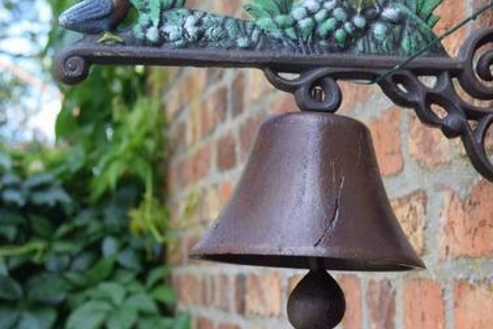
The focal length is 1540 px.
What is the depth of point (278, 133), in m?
0.852
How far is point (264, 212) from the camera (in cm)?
83.1
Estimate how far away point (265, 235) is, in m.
0.817
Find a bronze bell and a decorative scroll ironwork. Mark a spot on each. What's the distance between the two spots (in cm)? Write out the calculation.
Bronze bell: pixel (311, 201), depth ≈ 82.8 cm
Decorative scroll ironwork: pixel (464, 116), depth ≈ 85.0 cm
Gap across the image ≈ 9.7 cm
Depth gap = 85.0 - 82.8 = 2.2 cm
Distance = √(gap across the image² + depth gap²) = √(9.7² + 2.2²) = 9.9 cm
